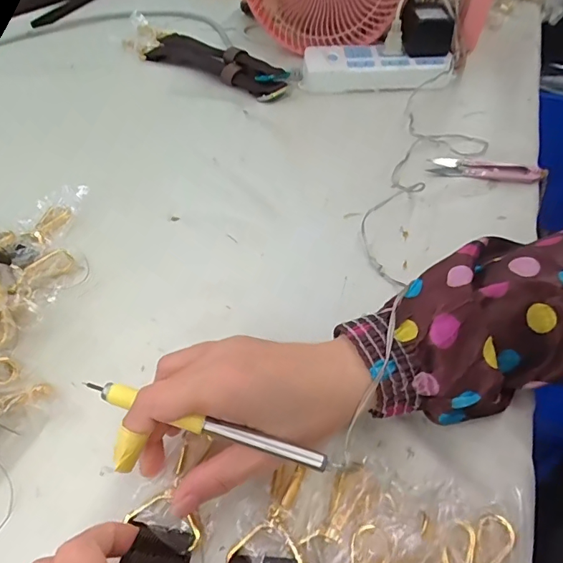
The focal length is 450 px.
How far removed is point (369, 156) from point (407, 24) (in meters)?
0.223

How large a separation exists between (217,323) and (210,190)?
0.519 ft

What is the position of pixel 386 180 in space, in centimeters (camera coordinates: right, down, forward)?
(10.6, -10.2, 45.0)

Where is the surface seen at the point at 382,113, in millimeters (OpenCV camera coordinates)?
(122, -202, 534)

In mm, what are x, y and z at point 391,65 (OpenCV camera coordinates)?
(137, -270, 555)

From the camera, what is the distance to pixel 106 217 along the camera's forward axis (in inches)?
16.23

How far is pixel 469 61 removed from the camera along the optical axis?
0.605 m

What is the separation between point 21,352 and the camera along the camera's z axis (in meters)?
0.309

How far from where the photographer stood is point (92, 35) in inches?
26.12

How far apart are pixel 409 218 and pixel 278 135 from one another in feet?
0.636

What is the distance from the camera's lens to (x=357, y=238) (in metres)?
0.394

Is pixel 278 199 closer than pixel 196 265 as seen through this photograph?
No

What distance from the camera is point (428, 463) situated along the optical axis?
26.6 cm

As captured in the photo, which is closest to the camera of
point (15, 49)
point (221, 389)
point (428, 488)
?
point (221, 389)

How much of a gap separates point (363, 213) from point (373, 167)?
8.6cm

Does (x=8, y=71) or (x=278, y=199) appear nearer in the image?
(x=278, y=199)

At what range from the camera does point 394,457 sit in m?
0.271

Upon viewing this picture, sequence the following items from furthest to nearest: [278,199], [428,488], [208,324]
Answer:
[278,199]
[208,324]
[428,488]

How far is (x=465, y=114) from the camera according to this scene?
0.513 m

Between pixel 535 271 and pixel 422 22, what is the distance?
439mm

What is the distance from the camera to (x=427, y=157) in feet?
1.500

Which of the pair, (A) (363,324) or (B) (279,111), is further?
(B) (279,111)

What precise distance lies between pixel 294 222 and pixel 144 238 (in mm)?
137
